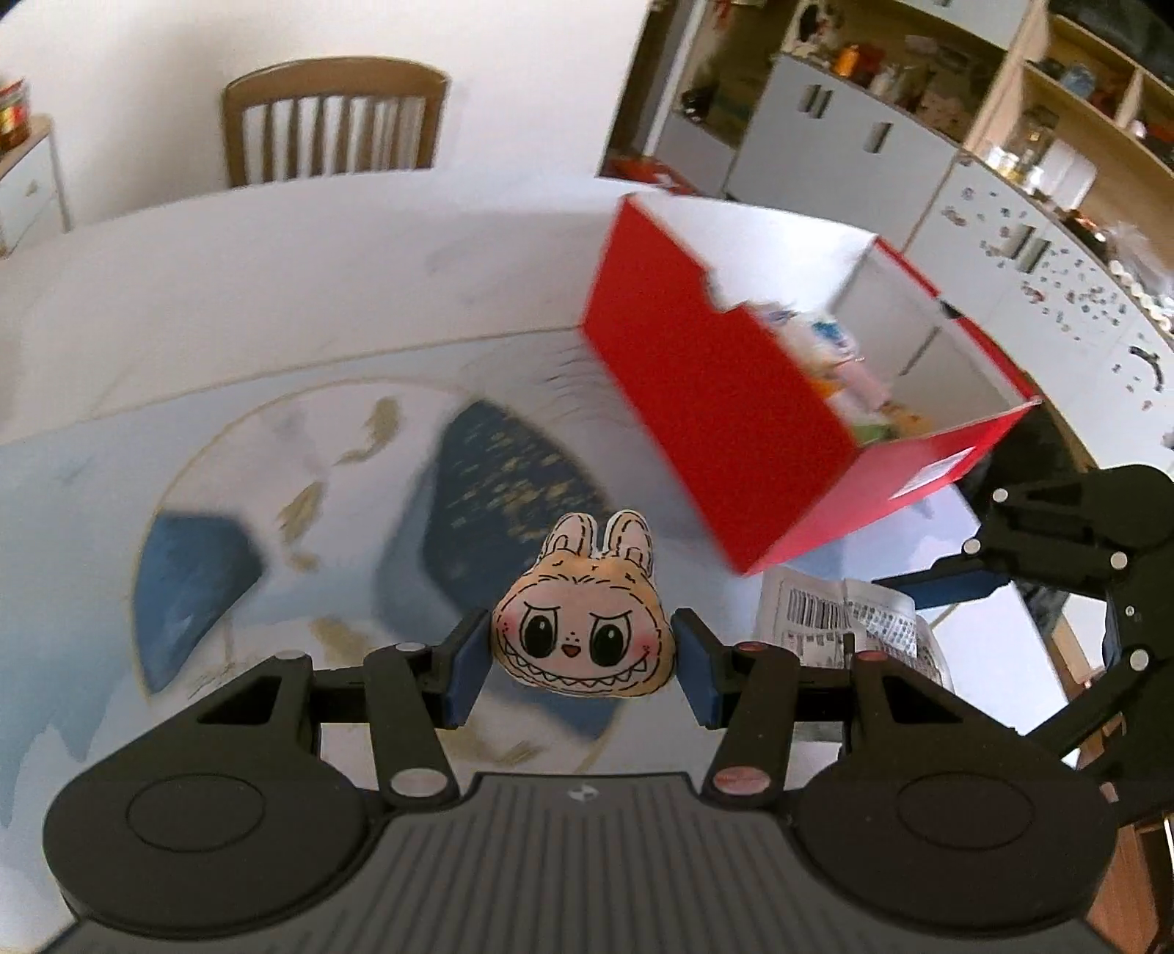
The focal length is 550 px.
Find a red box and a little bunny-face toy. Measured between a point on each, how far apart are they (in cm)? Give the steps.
Red box: at (772, 468), depth ≈ 24.1 cm
Little bunny-face toy: at (580, 624), depth ≈ 13.1 cm
Offset in the image plane ≈ 9.7 cm
Depth offset = 24.1 - 13.1 = 11.0 cm
Straight-line distance = sqrt(offset in the image plane^2 + depth offset^2) = sqrt(9.7^2 + 11.0^2) = 14.7 cm
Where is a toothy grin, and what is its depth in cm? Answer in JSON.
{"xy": [515, 657], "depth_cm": 13.3}
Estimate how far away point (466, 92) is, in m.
0.924
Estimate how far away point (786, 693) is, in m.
0.082
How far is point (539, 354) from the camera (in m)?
0.347
